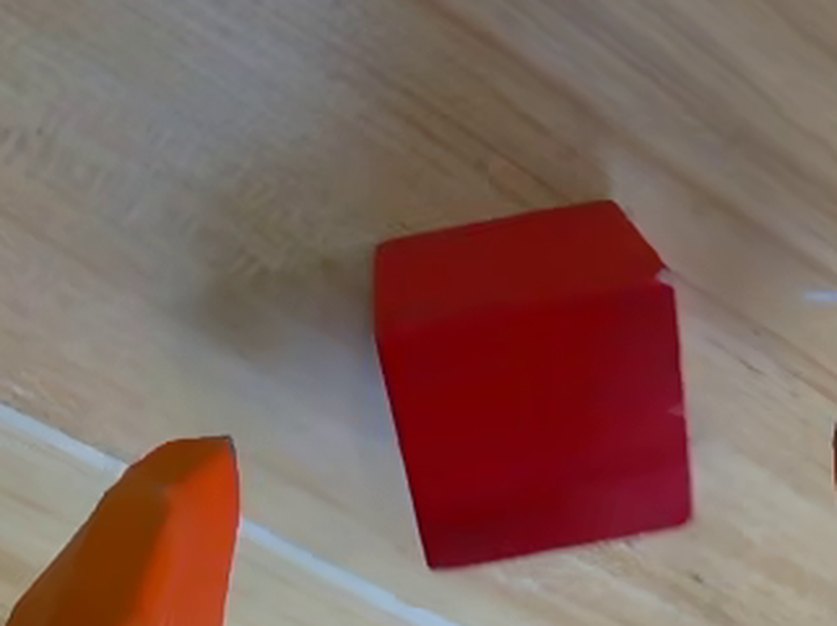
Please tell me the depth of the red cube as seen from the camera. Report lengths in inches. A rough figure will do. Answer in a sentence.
Measured from the camera, the red cube is 5 inches away.

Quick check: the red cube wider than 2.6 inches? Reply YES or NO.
NO

